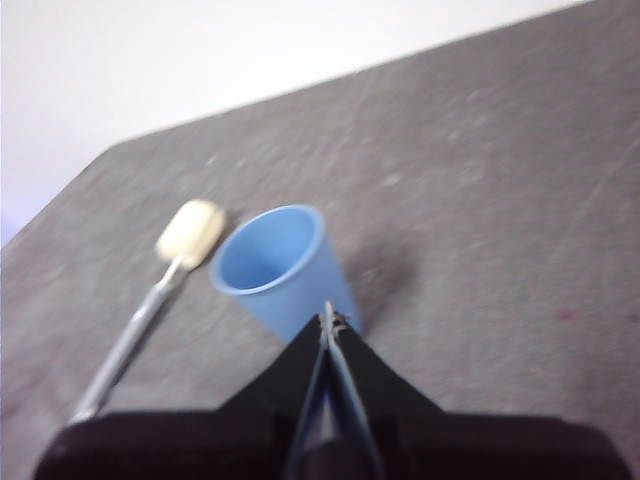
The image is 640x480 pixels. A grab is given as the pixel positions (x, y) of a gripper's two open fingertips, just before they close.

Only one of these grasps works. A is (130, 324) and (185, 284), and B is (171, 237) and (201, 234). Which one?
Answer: A

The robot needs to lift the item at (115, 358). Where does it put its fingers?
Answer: [[162, 259], [227, 214]]

